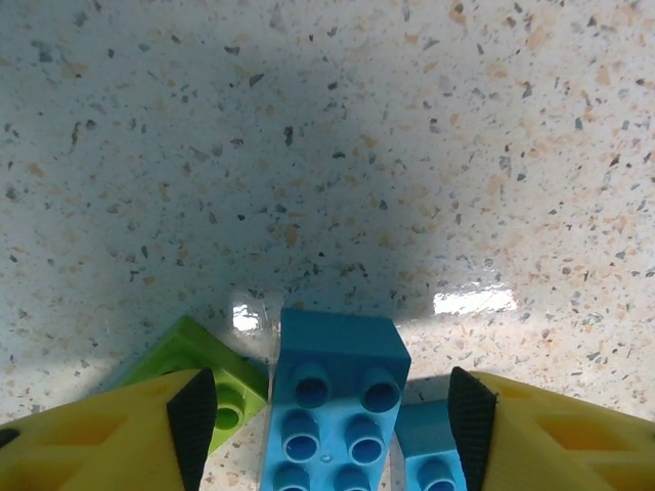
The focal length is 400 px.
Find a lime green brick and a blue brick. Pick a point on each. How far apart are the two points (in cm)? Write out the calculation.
Lime green brick: at (187, 347), depth: about 9.9 cm
Blue brick: at (342, 368), depth: about 9.4 cm
Gap across the image: about 3.9 cm
Depth gap = 9.9 - 9.4 = 0.5 cm
Straight-line distance = sqrt(gap across the image^2 + depth gap^2) = sqrt(3.9^2 + 0.5^2) = 3.9 cm
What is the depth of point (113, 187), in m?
0.094
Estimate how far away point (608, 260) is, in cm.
11.4
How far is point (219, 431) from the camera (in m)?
0.101
